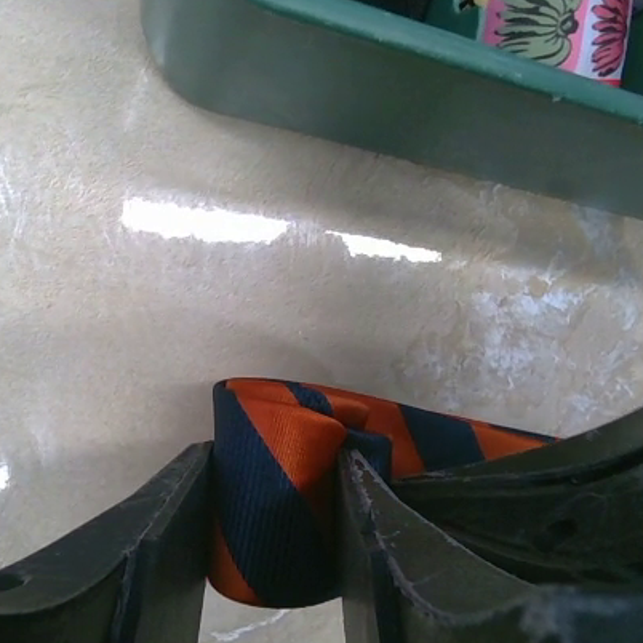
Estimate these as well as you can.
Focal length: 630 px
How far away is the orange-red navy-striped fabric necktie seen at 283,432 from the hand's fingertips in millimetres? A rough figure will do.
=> roughly 24 millimeters
